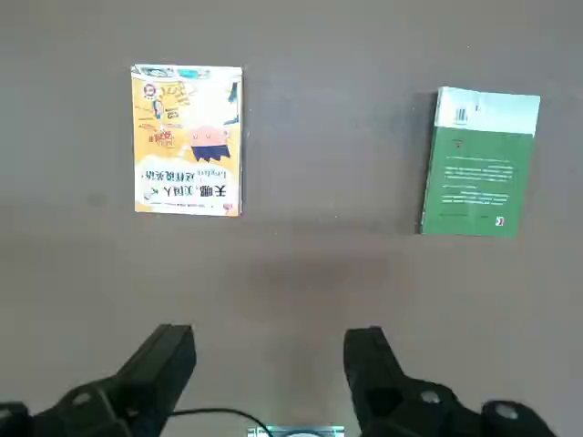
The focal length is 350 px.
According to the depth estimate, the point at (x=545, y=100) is 584 mm from the camera.
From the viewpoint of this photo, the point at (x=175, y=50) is 569 mm away.
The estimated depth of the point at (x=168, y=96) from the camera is 558 mm.
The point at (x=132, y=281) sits 643 mm from the camera.
